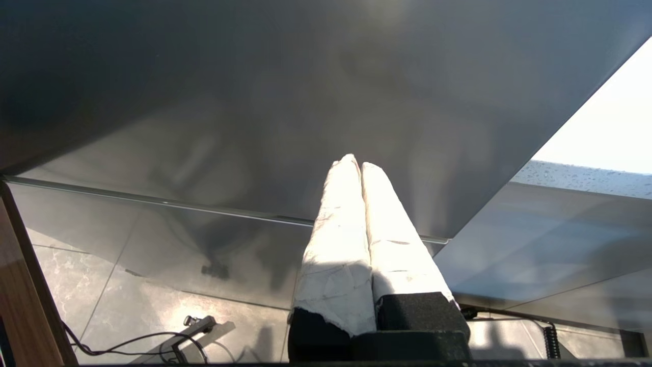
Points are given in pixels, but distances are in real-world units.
Can you estimate how far the spot at 637,160 is from the spot at 563,151? -> 6.5 cm
Depth of the spot at 30,148 from the viewer? -> 25.8 cm
Quick check: how far is the spot at 30,148 from the spot at 170,144? -> 12.8 cm
What's the depth to the spot at 170,144? -> 22.7 cm
Is the spot at 389,29 at a shallower depth than the spot at 563,151? -> yes
I'd like the distance from the camera to the spot at 386,30. -> 13.9 cm
Give the depth of the spot at 637,160 relative to the camera. -> 29.8 cm
